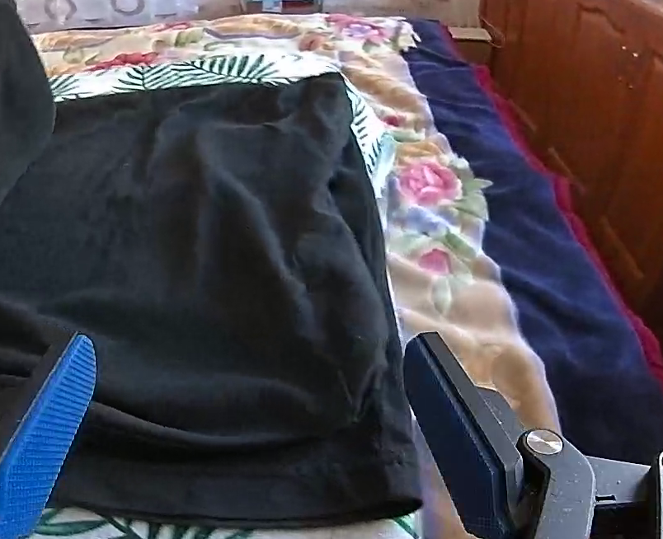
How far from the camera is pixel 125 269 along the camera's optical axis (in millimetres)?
243

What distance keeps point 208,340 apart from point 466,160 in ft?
2.41

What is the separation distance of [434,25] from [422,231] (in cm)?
98.1

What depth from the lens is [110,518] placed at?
0.552 ft

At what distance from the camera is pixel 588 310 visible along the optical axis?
60.2cm

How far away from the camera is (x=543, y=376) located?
528mm

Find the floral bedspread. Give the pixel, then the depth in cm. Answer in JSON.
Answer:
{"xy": [435, 190], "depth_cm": 78.7}

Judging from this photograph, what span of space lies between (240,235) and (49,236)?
0.11 m

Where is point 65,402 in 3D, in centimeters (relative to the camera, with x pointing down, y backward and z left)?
(2.8, -9.0, 5.1)

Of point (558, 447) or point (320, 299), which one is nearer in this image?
point (558, 447)

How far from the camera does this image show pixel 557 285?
2.084 feet

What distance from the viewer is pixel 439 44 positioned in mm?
1296

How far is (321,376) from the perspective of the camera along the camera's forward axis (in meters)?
0.20

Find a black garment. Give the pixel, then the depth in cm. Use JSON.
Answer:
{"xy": [204, 256], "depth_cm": 24.6}

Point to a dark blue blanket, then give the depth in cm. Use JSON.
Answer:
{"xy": [526, 223], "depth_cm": 73.2}

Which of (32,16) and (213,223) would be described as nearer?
(213,223)

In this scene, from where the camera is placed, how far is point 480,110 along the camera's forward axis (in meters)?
0.99

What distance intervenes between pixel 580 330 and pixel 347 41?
3.300 ft

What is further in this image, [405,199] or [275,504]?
[405,199]

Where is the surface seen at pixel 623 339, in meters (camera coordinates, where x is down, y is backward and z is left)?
(0.095, -0.564, -0.363)
